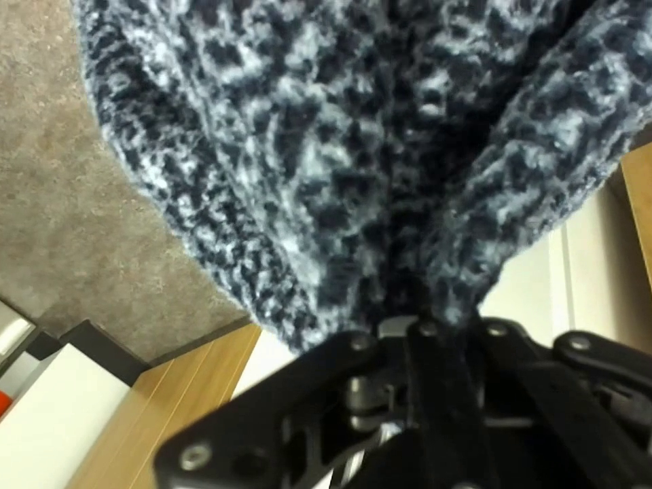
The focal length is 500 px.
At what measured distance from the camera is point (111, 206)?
192.2cm

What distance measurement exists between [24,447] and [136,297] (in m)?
0.76

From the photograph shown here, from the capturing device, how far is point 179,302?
2204 mm

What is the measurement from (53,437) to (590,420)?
2.60 metres

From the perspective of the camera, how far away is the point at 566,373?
10.0 cm

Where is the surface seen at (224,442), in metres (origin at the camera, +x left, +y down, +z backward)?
(0.018, 0.035, -0.089)

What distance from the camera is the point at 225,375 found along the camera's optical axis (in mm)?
1896

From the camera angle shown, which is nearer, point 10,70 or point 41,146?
point 10,70

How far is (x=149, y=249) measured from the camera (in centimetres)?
202.6

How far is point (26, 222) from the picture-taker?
215.2 cm

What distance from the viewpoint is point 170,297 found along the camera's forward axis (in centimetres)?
219.9

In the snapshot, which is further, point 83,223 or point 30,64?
point 83,223

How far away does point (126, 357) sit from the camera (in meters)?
2.55

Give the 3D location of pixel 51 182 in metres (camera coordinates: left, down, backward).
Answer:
(1.047, -0.238, -1.937)

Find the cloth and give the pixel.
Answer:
(323, 136)

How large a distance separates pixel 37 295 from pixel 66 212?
72.7cm

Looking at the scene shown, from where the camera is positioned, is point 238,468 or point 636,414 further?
point 636,414

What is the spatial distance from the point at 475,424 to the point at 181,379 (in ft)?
7.34
